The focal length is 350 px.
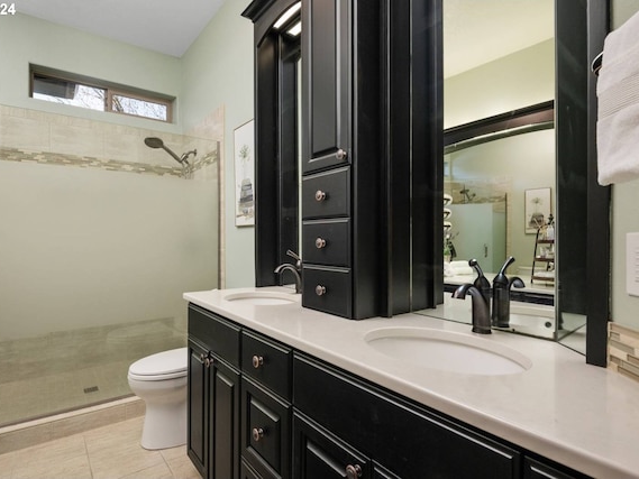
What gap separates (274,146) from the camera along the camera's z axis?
2.17 m

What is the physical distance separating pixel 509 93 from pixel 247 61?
6.06ft

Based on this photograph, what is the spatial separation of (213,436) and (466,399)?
50.7 inches

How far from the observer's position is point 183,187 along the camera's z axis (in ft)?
9.37

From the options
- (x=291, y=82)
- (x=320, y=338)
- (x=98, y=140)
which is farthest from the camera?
(x=98, y=140)

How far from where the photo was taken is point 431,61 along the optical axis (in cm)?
132

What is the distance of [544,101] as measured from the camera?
1.02 m

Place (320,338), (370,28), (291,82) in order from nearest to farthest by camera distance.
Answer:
(320,338) < (370,28) < (291,82)

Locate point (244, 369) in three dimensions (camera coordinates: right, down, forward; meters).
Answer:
(-0.27, 0.47, 1.27)

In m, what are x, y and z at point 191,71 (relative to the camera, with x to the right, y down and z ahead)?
(-1.18, -1.56, 3.28)

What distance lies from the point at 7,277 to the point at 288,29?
2.37m

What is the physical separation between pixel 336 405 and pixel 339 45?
119 centimetres

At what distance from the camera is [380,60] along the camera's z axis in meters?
1.28

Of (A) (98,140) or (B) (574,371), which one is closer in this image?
(B) (574,371)

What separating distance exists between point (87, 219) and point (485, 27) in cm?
263

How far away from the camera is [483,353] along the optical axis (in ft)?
3.08

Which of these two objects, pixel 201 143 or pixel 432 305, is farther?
pixel 201 143

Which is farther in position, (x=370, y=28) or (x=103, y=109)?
(x=103, y=109)

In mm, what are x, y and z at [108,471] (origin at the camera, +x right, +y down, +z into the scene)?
(-1098, 1210, 1852)

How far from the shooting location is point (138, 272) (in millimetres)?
2670

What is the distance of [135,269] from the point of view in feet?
8.74

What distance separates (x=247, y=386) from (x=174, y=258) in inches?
72.4

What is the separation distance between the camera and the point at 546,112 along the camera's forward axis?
3.35 ft
